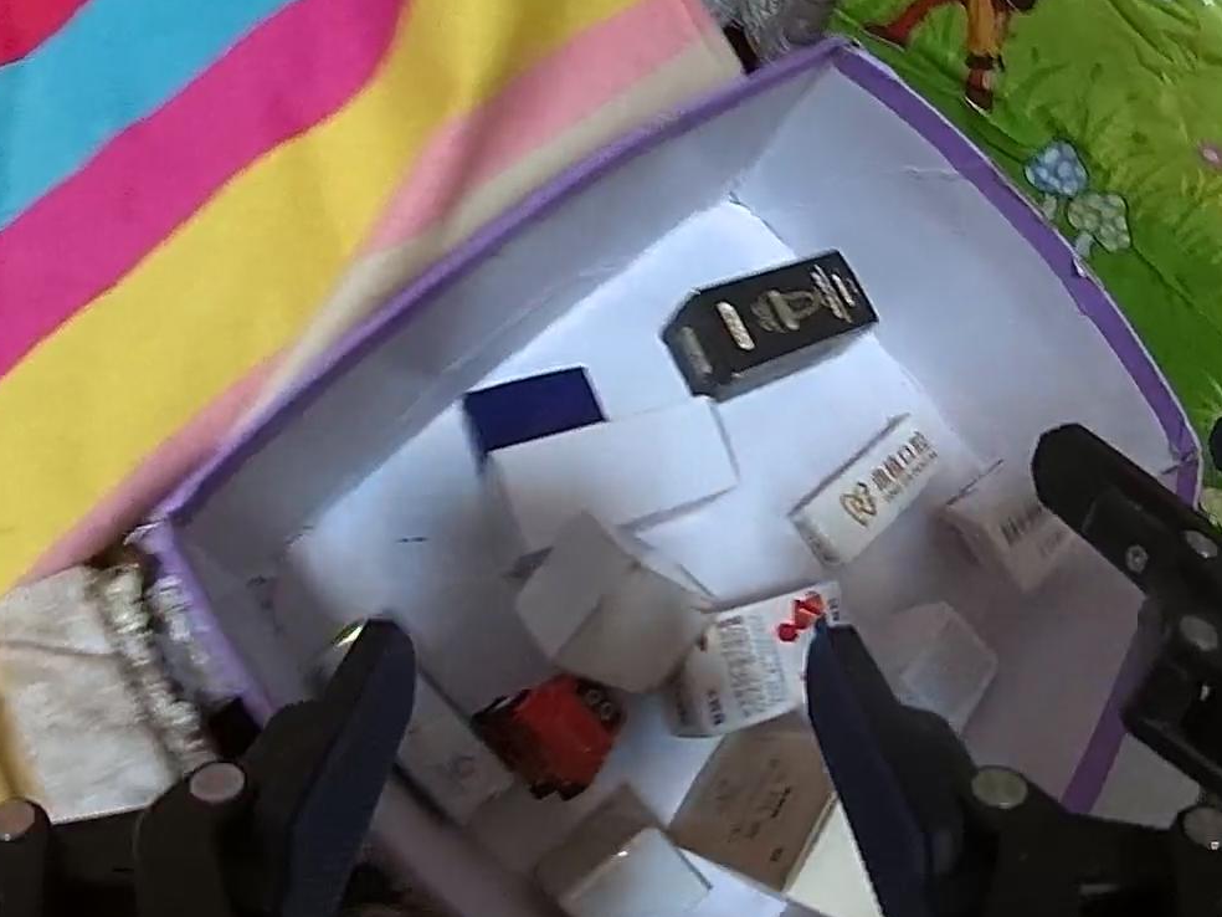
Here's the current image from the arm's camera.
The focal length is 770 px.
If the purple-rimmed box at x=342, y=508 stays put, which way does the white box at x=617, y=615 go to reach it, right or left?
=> left
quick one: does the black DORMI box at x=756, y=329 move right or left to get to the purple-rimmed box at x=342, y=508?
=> left
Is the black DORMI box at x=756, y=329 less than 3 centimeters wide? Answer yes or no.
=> no
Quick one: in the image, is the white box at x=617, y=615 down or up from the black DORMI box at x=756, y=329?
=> down
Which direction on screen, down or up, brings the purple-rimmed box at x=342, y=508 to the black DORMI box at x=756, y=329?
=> up
